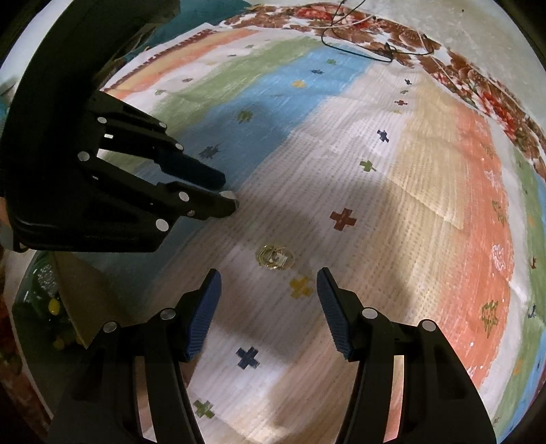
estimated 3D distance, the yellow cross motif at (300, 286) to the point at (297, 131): 14.3 cm
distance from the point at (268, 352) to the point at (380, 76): 40.7 cm
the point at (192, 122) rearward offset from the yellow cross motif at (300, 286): 8.6 cm
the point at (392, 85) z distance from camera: 24.5 cm
